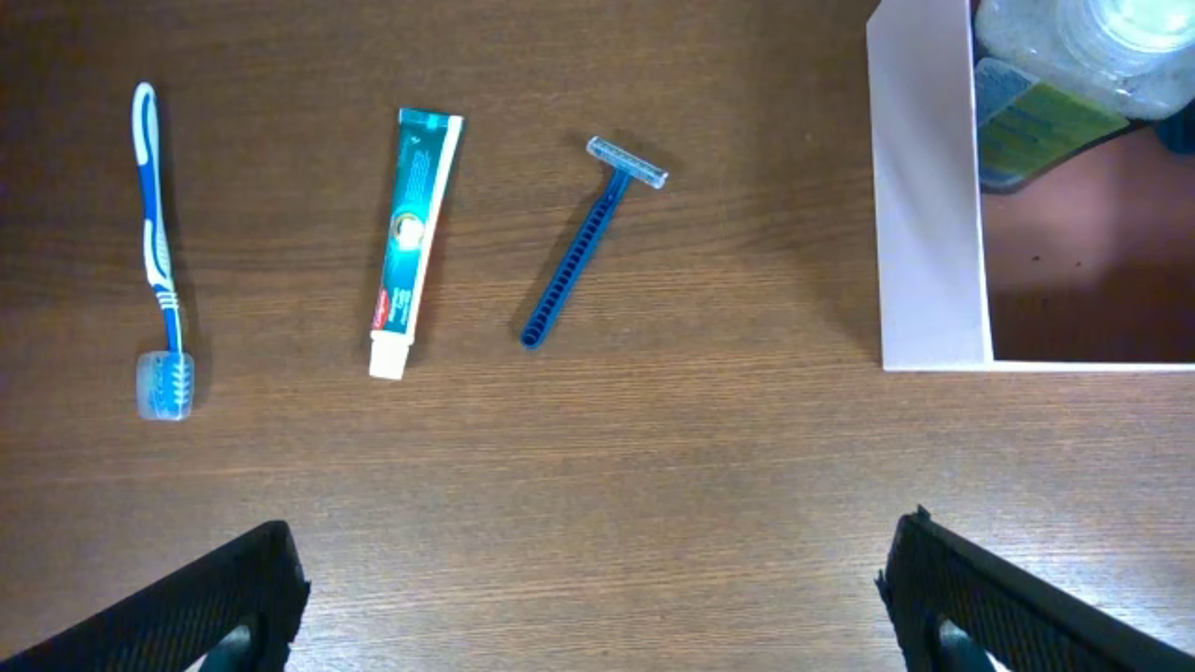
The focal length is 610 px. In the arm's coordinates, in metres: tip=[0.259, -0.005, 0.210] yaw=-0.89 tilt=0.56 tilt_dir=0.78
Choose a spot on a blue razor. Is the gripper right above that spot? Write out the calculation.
Blue razor: at (604, 150)
Where the gripper would land: (620, 447)
Offset right in the picture ≈ -0.010 m
Offset up in the picture ≈ 0.153 m
Picture right, in the arm's axes = (cos(yaw), sin(yaw)) = (cos(-0.89), sin(-0.89)) = (0.629, -0.777)
Picture up, in the arm's axes = (-sin(yaw), cos(yaw)) = (0.777, 0.629)
Move = offset right · picture right + offset up · picture up = -0.010 · (0.629, -0.777) + 0.153 · (0.777, 0.629) = (0.113, 0.104) m
Goal = tip + move = (0.259, -0.005) + (0.113, 0.104) = (0.372, 0.099) m
Length of the move = √(0.113² + 0.104²) = 0.154 m
Lined up (within 0.02 m)? 0.154 ≥ 0.02, so no
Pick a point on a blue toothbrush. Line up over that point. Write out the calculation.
Blue toothbrush: at (163, 366)
Where the gripper would land: (620, 447)
Offset right in the picture ≈ -0.241 m
Offset up in the picture ≈ 0.038 m
Picture right, in the arm's axes = (cos(yaw), sin(yaw)) = (cos(-0.89), sin(-0.89)) = (0.629, -0.777)
Picture up, in the arm's axes = (-sin(yaw), cos(yaw)) = (0.777, 0.629)
Move = offset right · picture right + offset up · picture up = -0.241 · (0.629, -0.777) + 0.038 · (0.777, 0.629) = (-0.122, 0.211) m
Goal = tip + move = (0.259, -0.005) + (-0.122, 0.211) = (0.137, 0.206) m
Length of the move = √((-0.122)² + 0.211²) = 0.244 m
Lined up before the move (within 0.02 m)? 0.244 ≥ 0.02, so no
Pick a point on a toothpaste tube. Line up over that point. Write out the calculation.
Toothpaste tube: at (430, 131)
Where the gripper would land: (620, 447)
Offset right in the picture ≈ -0.103 m
Offset up in the picture ≈ 0.166 m
Picture right, in the arm's axes = (cos(yaw), sin(yaw)) = (cos(-0.89), sin(-0.89)) = (0.629, -0.777)
Picture up, in the arm's axes = (-sin(yaw), cos(yaw)) = (0.777, 0.629)
Move = offset right · picture right + offset up · picture up = -0.103 · (0.629, -0.777) + 0.166 · (0.777, 0.629) = (0.064, 0.184) m
Goal = tip + move = (0.259, -0.005) + (0.064, 0.184) = (0.323, 0.179) m
Length of the move = √(0.064² + 0.184²) = 0.195 m
Lined up before the move (within 0.02 m)? 0.195 ≥ 0.02, so no
